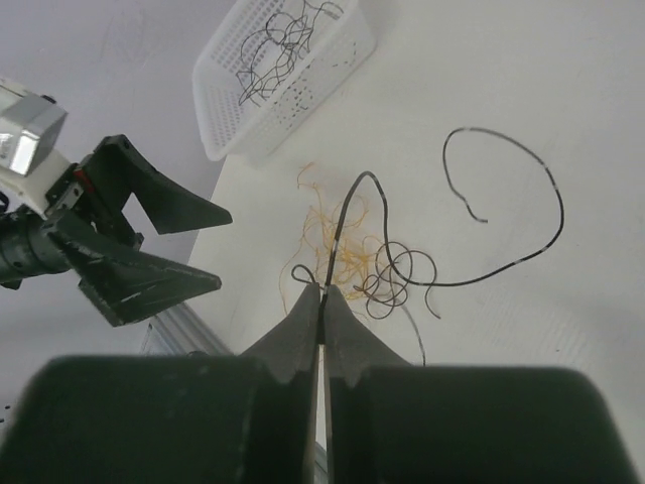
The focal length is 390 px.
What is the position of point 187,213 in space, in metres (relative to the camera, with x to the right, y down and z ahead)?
(-0.133, -0.025, 0.384)

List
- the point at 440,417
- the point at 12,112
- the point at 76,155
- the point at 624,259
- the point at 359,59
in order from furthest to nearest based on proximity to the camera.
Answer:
the point at 76,155 > the point at 359,59 > the point at 624,259 > the point at 12,112 > the point at 440,417

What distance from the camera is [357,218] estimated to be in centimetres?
56.7

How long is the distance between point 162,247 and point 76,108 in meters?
0.321

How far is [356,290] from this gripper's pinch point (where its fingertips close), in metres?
0.400

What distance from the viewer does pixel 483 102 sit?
0.481m

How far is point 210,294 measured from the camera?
0.771 metres

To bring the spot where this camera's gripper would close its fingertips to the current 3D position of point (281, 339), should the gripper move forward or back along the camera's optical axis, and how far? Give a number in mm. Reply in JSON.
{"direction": "back", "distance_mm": 62}

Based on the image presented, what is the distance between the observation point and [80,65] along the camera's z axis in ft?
2.151

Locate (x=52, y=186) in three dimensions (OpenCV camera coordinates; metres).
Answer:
(-0.194, -0.037, 0.278)

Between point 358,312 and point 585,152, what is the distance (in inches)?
12.57

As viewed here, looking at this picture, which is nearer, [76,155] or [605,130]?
[605,130]

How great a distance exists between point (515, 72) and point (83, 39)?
2.188ft

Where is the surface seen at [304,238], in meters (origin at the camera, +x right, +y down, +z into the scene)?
(-0.030, -0.001, 0.625)

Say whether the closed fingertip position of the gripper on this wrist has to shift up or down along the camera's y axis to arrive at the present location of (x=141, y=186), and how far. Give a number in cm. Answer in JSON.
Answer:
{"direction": "up", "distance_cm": 6.6}

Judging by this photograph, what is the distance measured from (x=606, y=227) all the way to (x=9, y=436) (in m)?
0.455

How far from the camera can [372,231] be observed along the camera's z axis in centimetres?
54.6

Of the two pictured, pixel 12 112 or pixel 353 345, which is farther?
pixel 12 112

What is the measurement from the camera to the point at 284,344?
0.278 ft

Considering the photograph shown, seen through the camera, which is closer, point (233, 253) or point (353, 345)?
point (353, 345)

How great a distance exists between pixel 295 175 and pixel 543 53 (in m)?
0.387

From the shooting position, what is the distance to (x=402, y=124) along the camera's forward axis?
1.808 feet

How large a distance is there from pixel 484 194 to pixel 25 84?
27.75 inches

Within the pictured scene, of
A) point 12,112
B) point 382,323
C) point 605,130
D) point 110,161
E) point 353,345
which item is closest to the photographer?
point 353,345

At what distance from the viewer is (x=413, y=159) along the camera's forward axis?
52.7cm

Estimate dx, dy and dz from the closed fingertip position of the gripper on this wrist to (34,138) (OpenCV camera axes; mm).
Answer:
(-180, -80, 93)

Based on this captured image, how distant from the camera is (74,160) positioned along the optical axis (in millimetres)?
695
